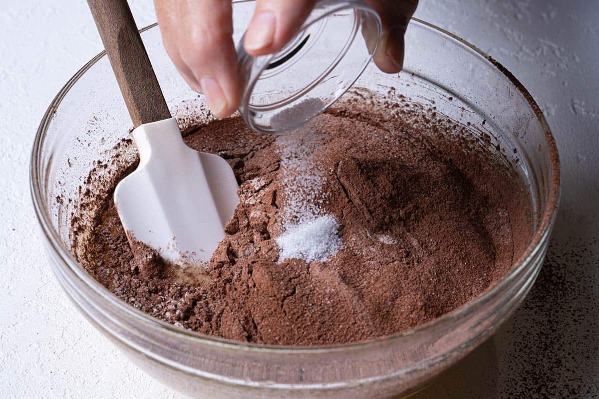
Input: Would the spatula head go between two walls 3 cm apart?
Output: no
